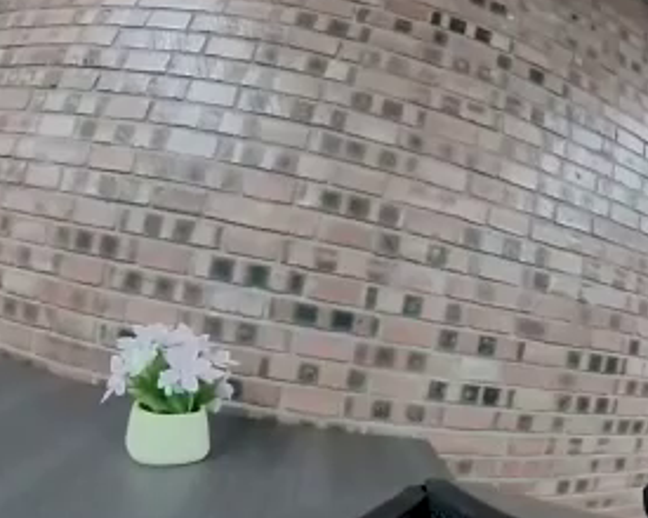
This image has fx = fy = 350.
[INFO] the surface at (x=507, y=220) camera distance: 73.6 cm
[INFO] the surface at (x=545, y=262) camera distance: 72.7 cm
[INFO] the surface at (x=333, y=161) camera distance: 75.0 cm
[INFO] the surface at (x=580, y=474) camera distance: 67.9 cm
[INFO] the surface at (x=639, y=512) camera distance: 65.7 cm
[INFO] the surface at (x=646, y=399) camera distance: 69.1 cm
